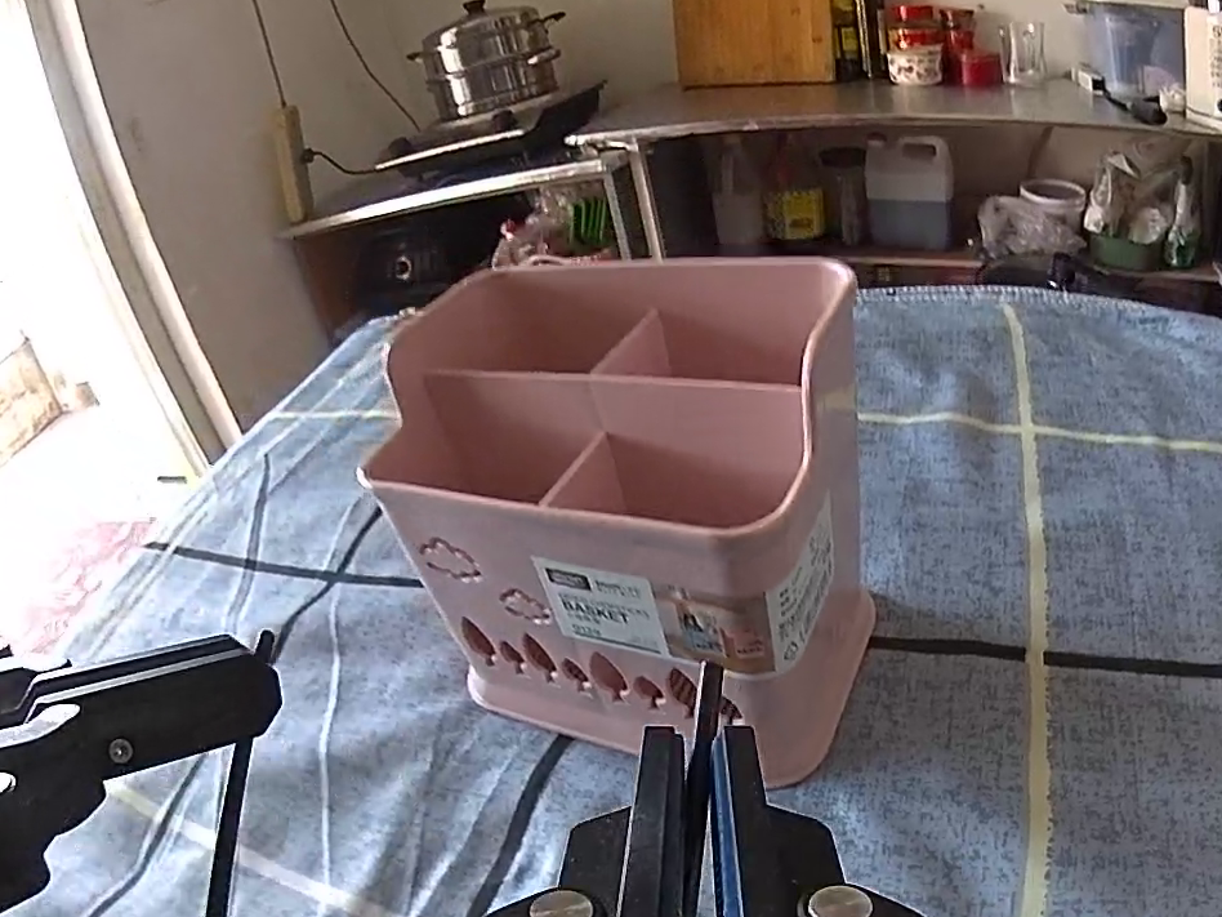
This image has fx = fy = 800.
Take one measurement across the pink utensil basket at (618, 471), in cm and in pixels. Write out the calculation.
Real span ≈ 17.2 cm
Edge pixels: (601, 265), (630, 751)
Span in the image = √((630 − 601)² + (751 − 265)²) = 487 px
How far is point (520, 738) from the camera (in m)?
0.29
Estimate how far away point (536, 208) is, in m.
1.29
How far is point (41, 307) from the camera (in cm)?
248.2
